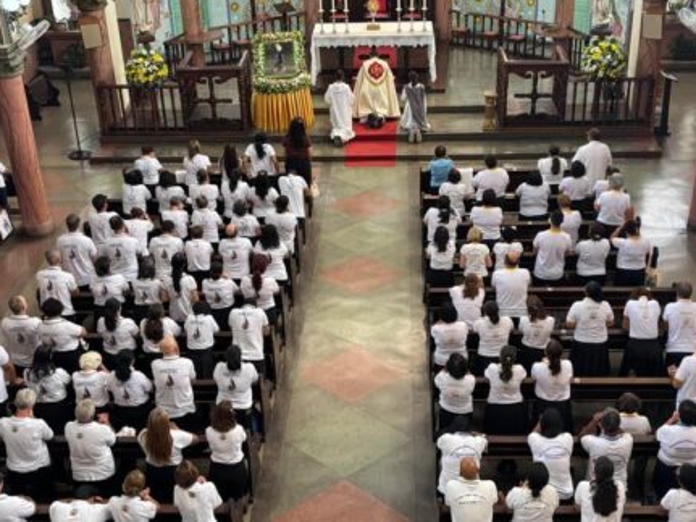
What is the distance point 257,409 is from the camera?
10019 mm

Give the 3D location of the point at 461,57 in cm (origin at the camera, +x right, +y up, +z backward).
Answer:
(278, 500, -2323)

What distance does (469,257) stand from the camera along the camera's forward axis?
11532mm

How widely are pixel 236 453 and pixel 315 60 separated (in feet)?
44.8

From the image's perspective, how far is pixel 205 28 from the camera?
2453cm

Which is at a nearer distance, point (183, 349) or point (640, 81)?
point (183, 349)

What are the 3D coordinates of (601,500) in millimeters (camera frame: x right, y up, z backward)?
(1903, -1793, -7099)

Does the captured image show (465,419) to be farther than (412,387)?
No

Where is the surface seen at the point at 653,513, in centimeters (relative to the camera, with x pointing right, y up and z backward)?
(259, -214, -801)

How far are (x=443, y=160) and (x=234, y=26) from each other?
11888 mm

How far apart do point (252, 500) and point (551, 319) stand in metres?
3.62

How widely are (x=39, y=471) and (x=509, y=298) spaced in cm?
523

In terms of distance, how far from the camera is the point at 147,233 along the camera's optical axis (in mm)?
12255

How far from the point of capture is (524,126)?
1838 cm

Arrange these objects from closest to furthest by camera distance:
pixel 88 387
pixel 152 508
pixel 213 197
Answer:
pixel 152 508 < pixel 88 387 < pixel 213 197

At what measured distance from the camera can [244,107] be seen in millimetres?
18473

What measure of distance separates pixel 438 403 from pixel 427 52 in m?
12.9

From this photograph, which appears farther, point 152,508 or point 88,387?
point 88,387

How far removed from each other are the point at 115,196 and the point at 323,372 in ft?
22.2

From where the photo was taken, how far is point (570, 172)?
529 inches

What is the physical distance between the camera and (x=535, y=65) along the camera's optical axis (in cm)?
1774

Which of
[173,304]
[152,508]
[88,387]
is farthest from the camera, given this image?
[173,304]

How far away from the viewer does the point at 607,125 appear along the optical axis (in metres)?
18.0
